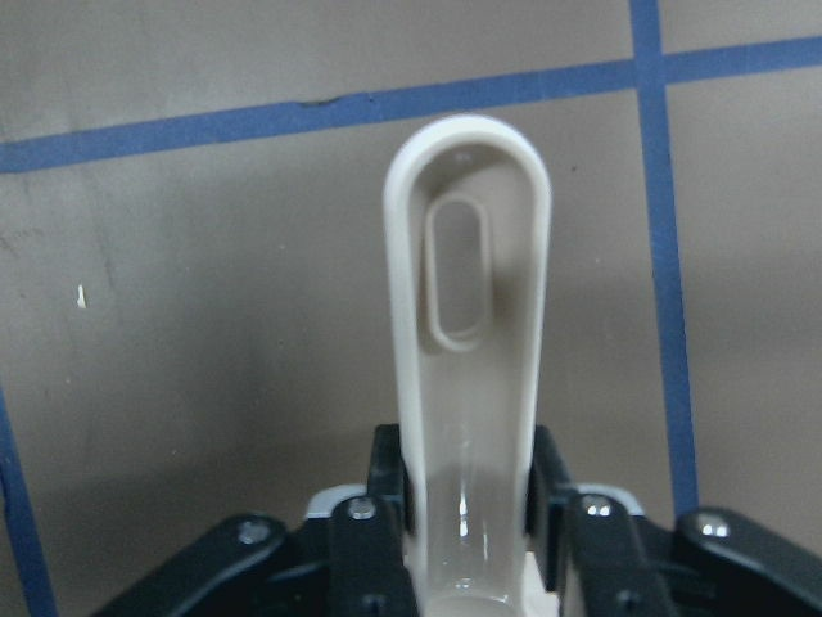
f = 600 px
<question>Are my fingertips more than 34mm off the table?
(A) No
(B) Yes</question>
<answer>(B) Yes</answer>
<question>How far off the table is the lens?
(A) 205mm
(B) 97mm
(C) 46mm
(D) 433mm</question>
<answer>(A) 205mm</answer>
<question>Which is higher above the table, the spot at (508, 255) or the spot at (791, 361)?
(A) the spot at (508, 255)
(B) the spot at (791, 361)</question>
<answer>(A) the spot at (508, 255)</answer>
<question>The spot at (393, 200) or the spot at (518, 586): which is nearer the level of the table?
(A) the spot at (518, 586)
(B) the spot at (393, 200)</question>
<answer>(A) the spot at (518, 586)</answer>
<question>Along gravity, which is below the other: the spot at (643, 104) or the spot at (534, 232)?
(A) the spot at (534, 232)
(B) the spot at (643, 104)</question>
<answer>(B) the spot at (643, 104)</answer>
